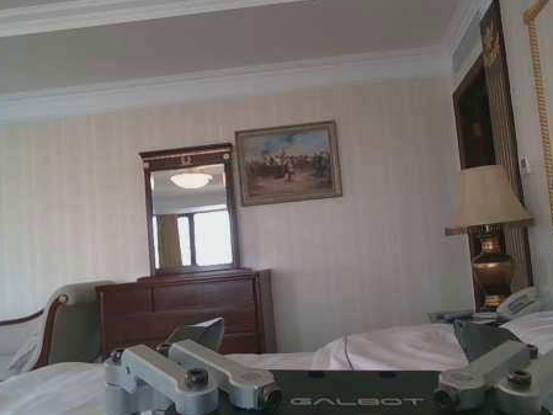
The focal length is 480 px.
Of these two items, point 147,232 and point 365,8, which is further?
point 147,232

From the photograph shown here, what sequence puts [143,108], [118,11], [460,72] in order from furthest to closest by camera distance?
[143,108]
[460,72]
[118,11]

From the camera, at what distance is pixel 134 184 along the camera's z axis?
393.5 centimetres

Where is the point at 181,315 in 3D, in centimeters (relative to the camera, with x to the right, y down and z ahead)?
(-63.4, 73.4, 331.3)

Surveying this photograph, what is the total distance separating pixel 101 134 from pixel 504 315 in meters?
3.29

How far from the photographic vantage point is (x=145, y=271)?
3.86 meters

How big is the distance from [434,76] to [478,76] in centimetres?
71.7

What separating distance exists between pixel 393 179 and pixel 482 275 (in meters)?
1.49

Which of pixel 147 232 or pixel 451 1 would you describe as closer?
pixel 451 1

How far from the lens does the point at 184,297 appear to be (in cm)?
332.2

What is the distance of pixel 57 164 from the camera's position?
4.04m

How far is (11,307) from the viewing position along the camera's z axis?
13.034 feet

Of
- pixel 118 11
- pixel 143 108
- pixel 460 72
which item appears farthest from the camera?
pixel 143 108

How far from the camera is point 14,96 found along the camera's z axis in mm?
4093

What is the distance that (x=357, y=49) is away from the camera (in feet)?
11.98

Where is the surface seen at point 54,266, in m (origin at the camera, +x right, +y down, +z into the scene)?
(-1.745, 0.471, 3.959)

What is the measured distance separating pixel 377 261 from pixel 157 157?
187.7 centimetres

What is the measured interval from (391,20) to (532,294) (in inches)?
81.40

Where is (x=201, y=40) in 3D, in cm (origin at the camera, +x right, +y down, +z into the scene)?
(-50.2, -113.3, 334.1)

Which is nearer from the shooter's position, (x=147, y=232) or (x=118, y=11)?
(x=118, y=11)

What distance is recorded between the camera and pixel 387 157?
145.12 inches

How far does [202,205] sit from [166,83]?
3.401ft

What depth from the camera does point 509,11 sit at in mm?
2377
